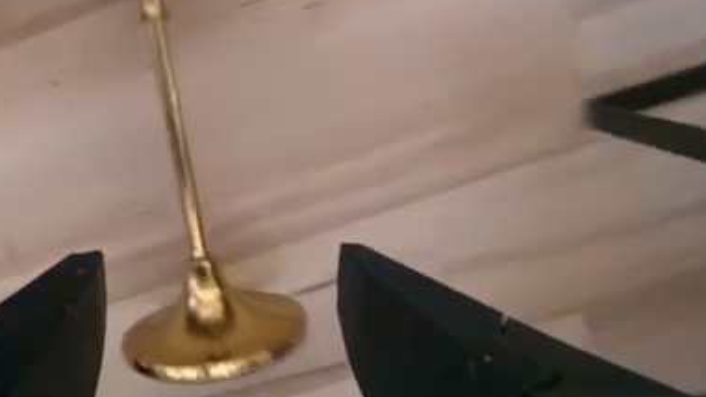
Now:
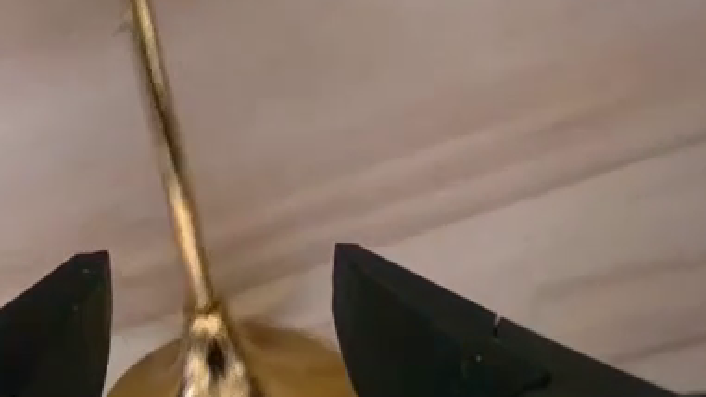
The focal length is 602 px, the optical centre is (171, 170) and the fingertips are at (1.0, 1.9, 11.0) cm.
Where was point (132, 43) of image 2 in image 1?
[157, 78]
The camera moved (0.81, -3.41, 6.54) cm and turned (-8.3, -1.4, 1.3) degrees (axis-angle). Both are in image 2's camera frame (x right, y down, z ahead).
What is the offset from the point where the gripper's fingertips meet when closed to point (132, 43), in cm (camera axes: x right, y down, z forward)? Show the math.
In image 1: (157, 78)
Lens distortion: small
With the camera's turn undone = (157, 78) rotated by (8.3, 1.4, -1.3) degrees = (168, -14)
Disparity in y = -14 - 43 = -57 px
Pixels from centre = -14 - 170 = -184 px
Depth = (focal length * move down - pixels from centre * move ahead) / disparity = (602 * (-3.41) - (-184) * 6.54) / (-57) = (-2052.82 - (-1203.36)) / (-57) = -849.46 / (-57) = 14.9 cm
Right of the camera = (x - centre x) * depth / focal length = (132 - 171) * 14.9 / 602 = -1.0 cm
Down from the camera = (y - centre y) * depth / focal length = (43 - 170) * 14.9 / 602 = -3.1 cm
From the fingertips = (right, down, depth) - fingertips = (-1.0, -3.1, 14.9) - (1.0, 1.9, 11.0) = (-2.0, -5.0, 3.9) cm
Between the fingers? no
